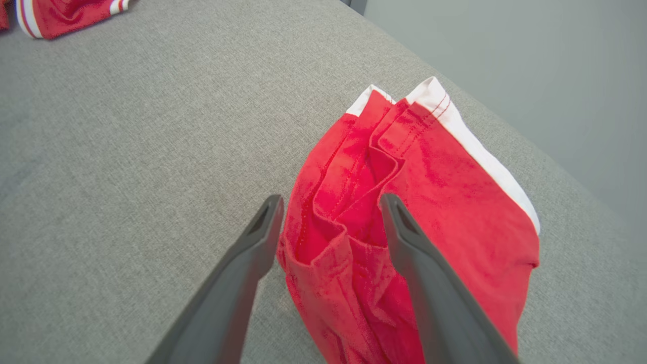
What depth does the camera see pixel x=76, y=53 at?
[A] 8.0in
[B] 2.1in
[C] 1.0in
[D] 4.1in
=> [A] 8.0in
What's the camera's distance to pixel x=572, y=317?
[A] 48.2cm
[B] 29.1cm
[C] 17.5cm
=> [C] 17.5cm
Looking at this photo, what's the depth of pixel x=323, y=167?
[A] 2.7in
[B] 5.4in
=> [B] 5.4in
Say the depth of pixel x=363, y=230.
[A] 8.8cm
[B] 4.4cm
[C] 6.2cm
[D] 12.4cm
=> [D] 12.4cm
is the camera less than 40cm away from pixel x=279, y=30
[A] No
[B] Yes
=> [B] Yes
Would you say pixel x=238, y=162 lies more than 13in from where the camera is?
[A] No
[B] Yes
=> [A] No
